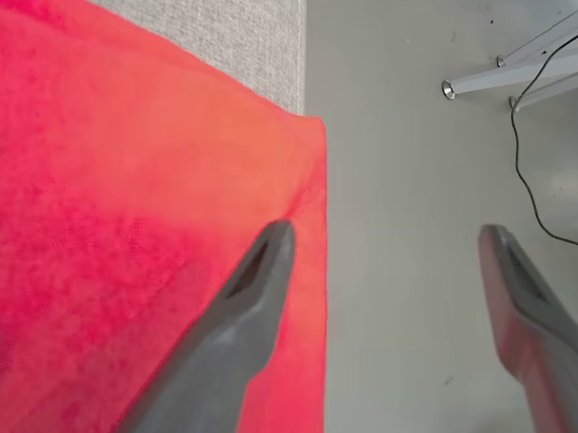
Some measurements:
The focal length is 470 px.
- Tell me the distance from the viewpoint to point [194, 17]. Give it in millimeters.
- 186 millimeters from the camera.
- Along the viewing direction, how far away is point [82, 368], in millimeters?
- Roughly 146 millimeters from the viewpoint.
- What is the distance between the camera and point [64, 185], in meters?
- Roughly 0.149 meters from the viewpoint.
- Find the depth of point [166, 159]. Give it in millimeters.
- 167 millimeters from the camera.
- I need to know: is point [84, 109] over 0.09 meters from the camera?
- Yes
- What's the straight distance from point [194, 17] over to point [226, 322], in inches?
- 5.7 inches or so.
